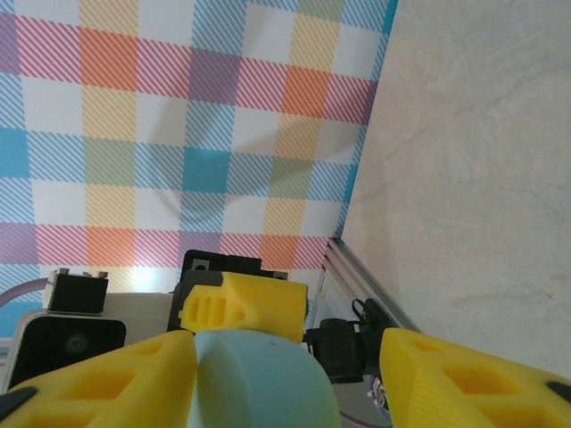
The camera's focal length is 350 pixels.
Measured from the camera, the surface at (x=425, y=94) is 51.7 cm away.
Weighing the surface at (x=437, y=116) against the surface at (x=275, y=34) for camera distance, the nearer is the surface at (x=437, y=116).
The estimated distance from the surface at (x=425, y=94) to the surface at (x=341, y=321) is 35.7 cm.
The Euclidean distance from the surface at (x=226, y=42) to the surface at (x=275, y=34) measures 9.0 cm.
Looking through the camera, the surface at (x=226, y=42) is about 61.4 cm away.
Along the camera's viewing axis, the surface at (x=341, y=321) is 51.3 cm out.
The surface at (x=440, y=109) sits 48.3 cm from the camera.
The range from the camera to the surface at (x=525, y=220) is 35.4 cm.
